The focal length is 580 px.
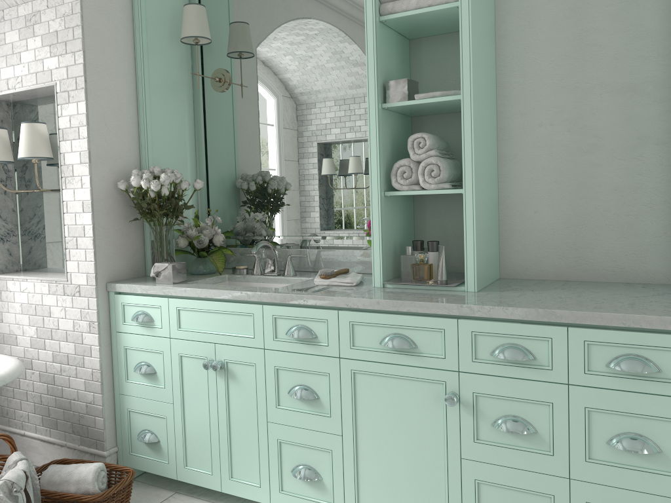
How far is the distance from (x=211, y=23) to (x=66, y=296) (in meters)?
1.88

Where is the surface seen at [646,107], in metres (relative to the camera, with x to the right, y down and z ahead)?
(1.38, -0.53, 2.57)

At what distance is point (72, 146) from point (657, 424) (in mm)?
3030

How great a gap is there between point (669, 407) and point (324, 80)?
2.31 m

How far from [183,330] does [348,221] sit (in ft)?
3.52

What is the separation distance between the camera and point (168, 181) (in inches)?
124

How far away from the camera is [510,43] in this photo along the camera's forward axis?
9.27 ft

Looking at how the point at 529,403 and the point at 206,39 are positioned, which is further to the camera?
the point at 206,39

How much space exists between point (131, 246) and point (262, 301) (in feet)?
3.61

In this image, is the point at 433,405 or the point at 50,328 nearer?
the point at 433,405

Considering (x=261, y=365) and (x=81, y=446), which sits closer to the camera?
(x=261, y=365)

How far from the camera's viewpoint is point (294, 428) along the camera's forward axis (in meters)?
2.69

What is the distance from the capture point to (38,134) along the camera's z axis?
3233mm

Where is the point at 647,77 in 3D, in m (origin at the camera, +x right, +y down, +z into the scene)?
(1.38, -0.66, 2.56)

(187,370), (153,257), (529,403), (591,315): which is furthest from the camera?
(153,257)

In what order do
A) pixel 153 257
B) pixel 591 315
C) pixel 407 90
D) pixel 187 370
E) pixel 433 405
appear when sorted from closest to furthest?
pixel 591 315 → pixel 433 405 → pixel 407 90 → pixel 187 370 → pixel 153 257

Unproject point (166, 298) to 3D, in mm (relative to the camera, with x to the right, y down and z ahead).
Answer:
(-880, 375, 3028)

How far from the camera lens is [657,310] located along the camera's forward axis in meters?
2.04

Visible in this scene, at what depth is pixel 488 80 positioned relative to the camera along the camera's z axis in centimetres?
273

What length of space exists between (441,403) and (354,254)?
1133mm

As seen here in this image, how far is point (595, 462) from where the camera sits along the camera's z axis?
2079 mm

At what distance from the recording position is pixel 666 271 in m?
2.57

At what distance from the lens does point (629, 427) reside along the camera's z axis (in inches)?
79.7
